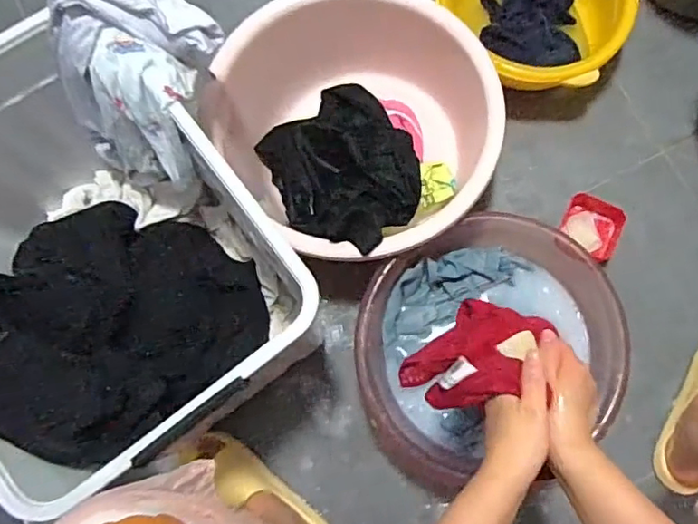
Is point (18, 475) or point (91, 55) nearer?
point (18, 475)

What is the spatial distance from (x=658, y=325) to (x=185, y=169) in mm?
655

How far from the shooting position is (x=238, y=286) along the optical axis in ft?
2.802

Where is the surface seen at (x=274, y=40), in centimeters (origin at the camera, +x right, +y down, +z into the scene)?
(-9.2, -30.1, 81.1)

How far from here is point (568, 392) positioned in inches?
18.20

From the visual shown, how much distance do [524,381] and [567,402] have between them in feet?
0.166

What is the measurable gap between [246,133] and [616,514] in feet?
2.251

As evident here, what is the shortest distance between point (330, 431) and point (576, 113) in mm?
602

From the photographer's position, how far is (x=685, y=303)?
72.7 centimetres

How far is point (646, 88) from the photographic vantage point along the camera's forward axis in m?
0.814

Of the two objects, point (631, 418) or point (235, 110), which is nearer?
point (631, 418)

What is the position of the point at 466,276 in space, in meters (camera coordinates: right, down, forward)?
(0.165, 0.021, 0.748)

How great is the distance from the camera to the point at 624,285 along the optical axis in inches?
29.80

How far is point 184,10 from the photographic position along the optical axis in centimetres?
65.8

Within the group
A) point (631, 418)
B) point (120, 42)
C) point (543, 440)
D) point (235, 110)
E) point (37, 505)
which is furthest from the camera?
point (235, 110)

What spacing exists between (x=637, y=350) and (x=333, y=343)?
0.439 m

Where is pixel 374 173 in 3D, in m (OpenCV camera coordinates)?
(0.040, -0.117, 0.758)

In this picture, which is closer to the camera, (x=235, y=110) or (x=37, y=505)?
(x=37, y=505)

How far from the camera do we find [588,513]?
400 millimetres

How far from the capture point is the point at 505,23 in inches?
34.93

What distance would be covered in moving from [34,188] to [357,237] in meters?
0.431

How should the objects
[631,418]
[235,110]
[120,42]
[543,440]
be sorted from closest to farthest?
1. [543,440]
2. [120,42]
3. [631,418]
4. [235,110]

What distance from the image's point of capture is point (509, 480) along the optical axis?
16.14 inches
